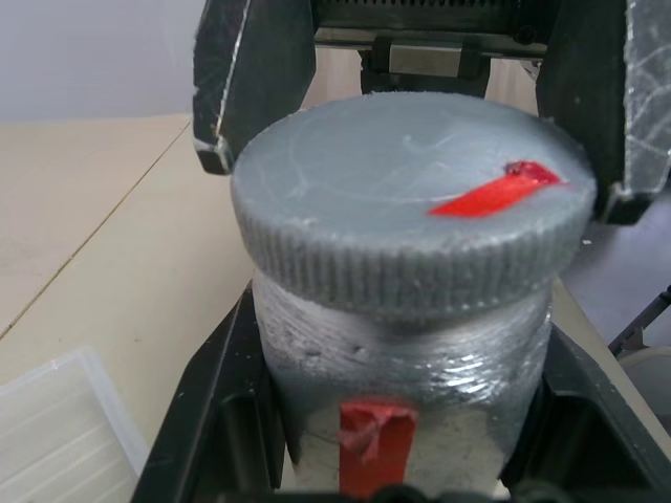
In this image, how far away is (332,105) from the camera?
6.4cm

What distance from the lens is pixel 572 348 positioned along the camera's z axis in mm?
70

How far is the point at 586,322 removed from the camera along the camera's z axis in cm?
25.9

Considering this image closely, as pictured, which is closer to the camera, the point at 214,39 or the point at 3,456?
the point at 214,39

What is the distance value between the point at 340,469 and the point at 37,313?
0.324 m

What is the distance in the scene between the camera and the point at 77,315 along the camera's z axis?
29.5cm

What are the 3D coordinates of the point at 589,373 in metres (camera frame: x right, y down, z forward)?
(0.040, 0.019, 0.064)

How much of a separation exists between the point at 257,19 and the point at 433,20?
0.138ft

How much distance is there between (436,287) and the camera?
0.048 m

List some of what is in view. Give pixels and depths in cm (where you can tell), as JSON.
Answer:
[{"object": "jar", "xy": [398, 367], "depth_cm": 5.3}, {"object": "clear plastic box", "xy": [52, 430]}]

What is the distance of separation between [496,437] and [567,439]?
1.1 centimetres

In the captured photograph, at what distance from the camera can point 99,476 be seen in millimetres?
203

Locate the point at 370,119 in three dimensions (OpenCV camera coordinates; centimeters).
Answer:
(0.5, -2.0, 6.1)

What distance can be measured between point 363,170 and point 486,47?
0.180 feet

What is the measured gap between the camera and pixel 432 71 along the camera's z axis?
0.094m

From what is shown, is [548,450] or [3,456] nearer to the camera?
[548,450]

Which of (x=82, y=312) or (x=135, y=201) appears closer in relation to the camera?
(x=82, y=312)

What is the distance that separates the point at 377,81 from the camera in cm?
10.0
